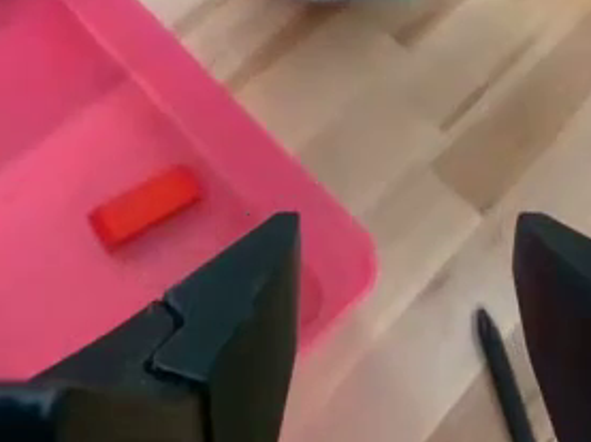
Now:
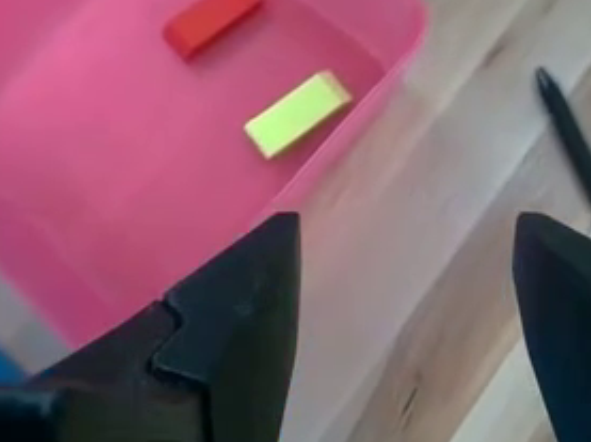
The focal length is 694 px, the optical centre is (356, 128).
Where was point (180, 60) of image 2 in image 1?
[103, 250]
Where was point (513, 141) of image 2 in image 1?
[447, 382]
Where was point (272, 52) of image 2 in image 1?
[204, 251]
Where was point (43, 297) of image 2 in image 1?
out of view
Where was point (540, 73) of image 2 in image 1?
[481, 313]
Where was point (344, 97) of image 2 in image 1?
hidden
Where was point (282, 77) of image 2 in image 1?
hidden
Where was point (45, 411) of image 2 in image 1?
on the gripper
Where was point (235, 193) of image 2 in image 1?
hidden
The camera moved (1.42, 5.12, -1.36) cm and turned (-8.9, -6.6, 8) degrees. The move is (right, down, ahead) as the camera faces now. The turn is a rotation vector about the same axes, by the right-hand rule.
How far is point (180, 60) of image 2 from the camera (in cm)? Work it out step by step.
In image 1: (103, 250)
Lens distortion: small
Corrected for the turn = (103, 250) rotated by (8.9, 6.6, -8) degrees = (205, 166)
Shift in y = 166 - 60 = 106 px
Pixels from centre = 166 - 128 = 38 px
Depth = (focal length * move down - pixels from centre * move ahead) / shift = (694 * 5.12 - 38 * (-1.36)) / 106 = (3553.28 - (-51.68)) / 106 = 3604.96 / 106 = 34.0 cm
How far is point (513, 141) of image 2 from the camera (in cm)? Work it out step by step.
In image 1: (447, 382)
Lens distortion: small
Corrected for the turn = (447, 382) rotated by (8.9, 6.6, -8) degrees = (551, 250)
Shift in y = 250 - 141 = 109 px
Pixels from centre = 250 - 128 = 122 px
Depth = (focal length * move down - pixels from centre * move ahead) / shift = (694 * 5.12 - 122 * (-1.36)) / 109 = (3553.28 - (-165.92)) / 109 = 3719.2 / 109 = 34.1 cm
